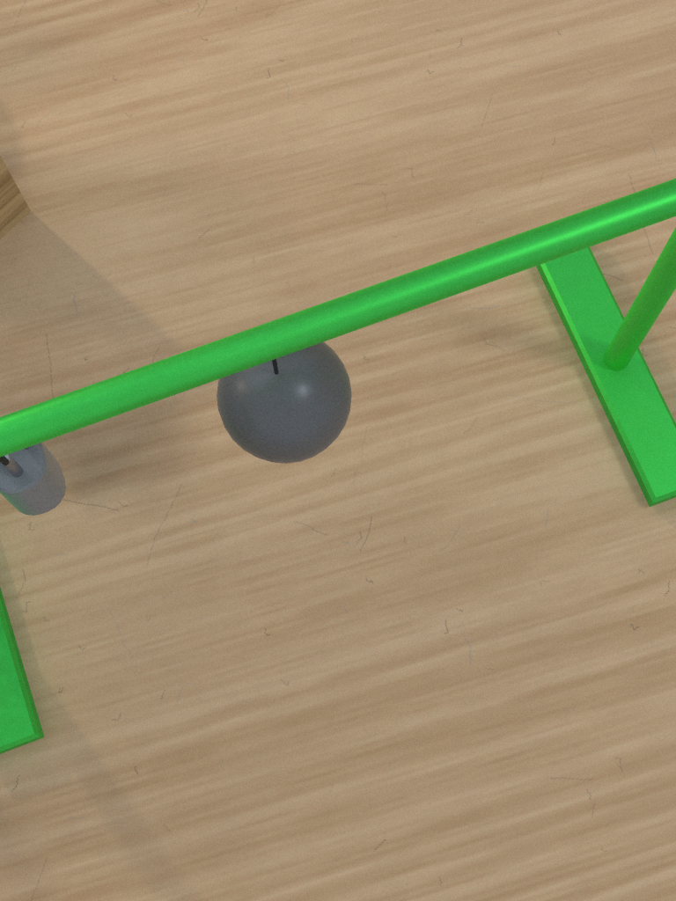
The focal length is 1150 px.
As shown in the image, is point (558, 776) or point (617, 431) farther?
point (617, 431)

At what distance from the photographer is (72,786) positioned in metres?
0.576

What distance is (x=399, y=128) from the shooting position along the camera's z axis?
68.1 cm

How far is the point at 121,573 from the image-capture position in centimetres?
60.7

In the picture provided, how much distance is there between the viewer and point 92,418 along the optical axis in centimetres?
41.7

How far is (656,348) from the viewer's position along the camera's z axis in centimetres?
63.9

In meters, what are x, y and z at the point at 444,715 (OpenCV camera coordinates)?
(0.054, 0.134, 0.584)

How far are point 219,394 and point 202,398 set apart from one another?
0.161 m

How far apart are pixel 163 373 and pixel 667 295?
0.246 meters

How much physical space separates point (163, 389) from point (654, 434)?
0.992ft

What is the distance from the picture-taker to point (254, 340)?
0.421 m

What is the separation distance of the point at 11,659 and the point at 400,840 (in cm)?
21.5

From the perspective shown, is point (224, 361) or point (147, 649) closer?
point (224, 361)

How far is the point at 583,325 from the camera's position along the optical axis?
63.1 cm

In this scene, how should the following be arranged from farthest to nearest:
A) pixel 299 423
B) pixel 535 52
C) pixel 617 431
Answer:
pixel 535 52, pixel 617 431, pixel 299 423

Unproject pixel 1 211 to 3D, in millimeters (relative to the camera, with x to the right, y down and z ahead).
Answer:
(-189, -134, 646)

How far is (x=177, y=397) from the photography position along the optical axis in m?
0.635

